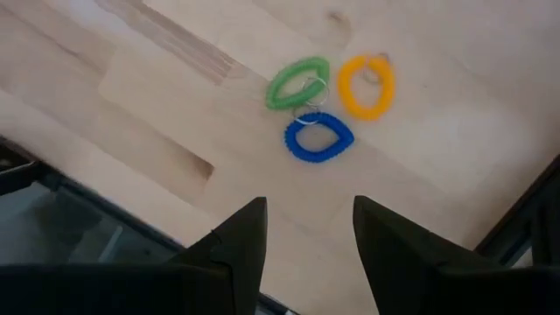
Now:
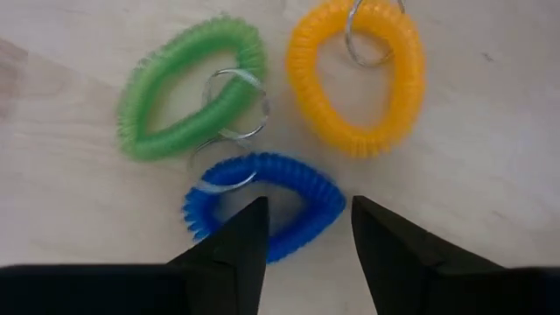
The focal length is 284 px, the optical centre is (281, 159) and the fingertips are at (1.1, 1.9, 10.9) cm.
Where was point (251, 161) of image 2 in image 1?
[318, 115]
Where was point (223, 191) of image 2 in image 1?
[305, 124]
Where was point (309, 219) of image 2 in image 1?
[338, 143]
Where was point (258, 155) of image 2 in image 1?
[321, 113]
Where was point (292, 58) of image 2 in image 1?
[340, 76]
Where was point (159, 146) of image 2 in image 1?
[280, 105]
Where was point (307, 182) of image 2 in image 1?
[339, 128]
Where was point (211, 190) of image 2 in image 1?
[301, 122]
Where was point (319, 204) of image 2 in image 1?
[343, 138]
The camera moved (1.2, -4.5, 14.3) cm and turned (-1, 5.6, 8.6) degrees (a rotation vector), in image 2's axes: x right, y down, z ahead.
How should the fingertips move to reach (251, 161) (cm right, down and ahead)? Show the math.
Same point in image 1: (318, 115)
Lens distortion: small
Corrected for the turn = (318, 115) rotated by (1, -5.6, -8.6) degrees = (283, 107)
Shift in y = 107 - 161 = -54 px
Pixels from centre = 107 - 159 = -52 px
Depth = (focal length * move down - pixels from centre * move ahead) / shift = (284 * (-4.5) - (-52) * 14.3) / (-54) = (-1278 - (-743.6)) / (-54) = -534.4 / (-54) = 9.9 cm
Right of the camera = (x - centre x) * depth / focal length = (251 - 281) * 9.9 / 284 = -1.0 cm
Down from the camera = (y - centre y) * depth / focal length = (161 - 159) * 9.9 / 284 = 0.1 cm
Offset = (right, down, depth) - fingertips = (-1.0, 0.1, 9.9) - (1.1, 1.9, 10.9) = (-2.1, -1.8, -1.0) cm
If I closed now, would that point be between the fingertips? no
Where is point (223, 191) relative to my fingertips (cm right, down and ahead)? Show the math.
Same point in image 1: (305, 124)
Lens distortion: small
Corrected for the turn = (305, 124) rotated by (1, -5.6, -8.6) degrees = (271, 118)
Shift in y = 118 - 191 = -73 px
Pixels from centre = 118 - 159 = -41 px
Depth = (focal length * move down - pixels from centre * move ahead) / shift = (284 * (-4.5) - (-41) * 14.3) / (-73) = (-1278 - (-586.3)) / (-73) = -691.7 / (-73) = 9.5 cm
Right of the camera = (x - centre x) * depth / focal length = (223 - 281) * 9.5 / 284 = -1.9 cm
Down from the camera = (y - centre y) * depth / focal length = (191 - 159) * 9.5 / 284 = 1.1 cm
Offset = (right, down, depth) - fingertips = (-1.9, 1.1, 9.5) - (1.1, 1.9, 10.9) = (-3.0, -0.8, -1.4) cm
If I closed now, would that point be between the fingertips? maybe
